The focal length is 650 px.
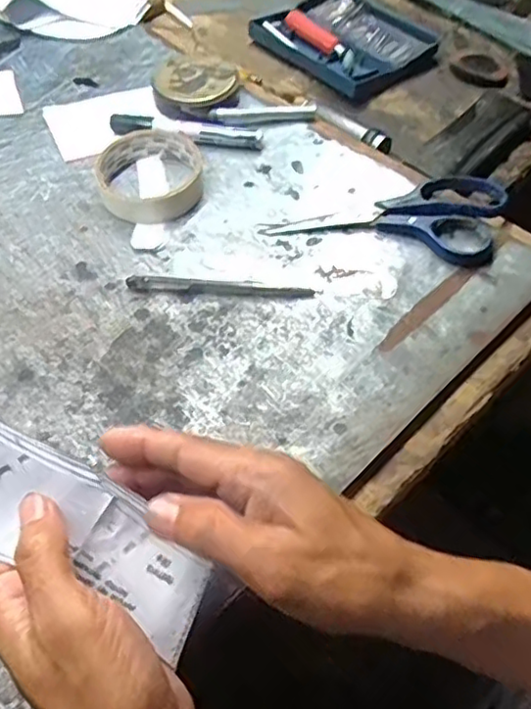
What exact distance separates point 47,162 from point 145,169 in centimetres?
8.4

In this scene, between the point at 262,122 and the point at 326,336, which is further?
the point at 262,122

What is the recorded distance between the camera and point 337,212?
48.8 cm

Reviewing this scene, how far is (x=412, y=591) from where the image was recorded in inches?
10.88

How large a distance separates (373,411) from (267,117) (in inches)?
11.65

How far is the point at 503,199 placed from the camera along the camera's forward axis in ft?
1.578

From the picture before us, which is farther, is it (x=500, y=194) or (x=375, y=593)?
(x=500, y=194)

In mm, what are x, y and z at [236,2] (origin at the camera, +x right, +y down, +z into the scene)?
(-33, -402, 728)

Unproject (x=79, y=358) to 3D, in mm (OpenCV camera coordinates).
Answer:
(-124, 3, 428)

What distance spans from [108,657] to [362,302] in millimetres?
283

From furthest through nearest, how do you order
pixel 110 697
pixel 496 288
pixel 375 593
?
pixel 496 288, pixel 375 593, pixel 110 697

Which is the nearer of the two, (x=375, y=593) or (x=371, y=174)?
(x=375, y=593)

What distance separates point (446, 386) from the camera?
1.344ft

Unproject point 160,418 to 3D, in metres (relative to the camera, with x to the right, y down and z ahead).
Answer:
(-0.065, 0.040, 0.401)

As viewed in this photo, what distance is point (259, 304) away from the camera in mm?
451

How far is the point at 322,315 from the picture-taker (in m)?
0.443

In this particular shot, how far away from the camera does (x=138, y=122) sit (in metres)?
0.547

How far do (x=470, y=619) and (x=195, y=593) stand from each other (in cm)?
12.4

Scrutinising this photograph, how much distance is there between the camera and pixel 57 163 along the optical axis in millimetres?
537

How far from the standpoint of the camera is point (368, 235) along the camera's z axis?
48.2cm

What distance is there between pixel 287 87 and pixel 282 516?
49.4 cm

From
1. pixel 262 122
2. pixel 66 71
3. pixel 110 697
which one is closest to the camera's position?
pixel 110 697

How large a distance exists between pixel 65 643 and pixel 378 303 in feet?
0.964
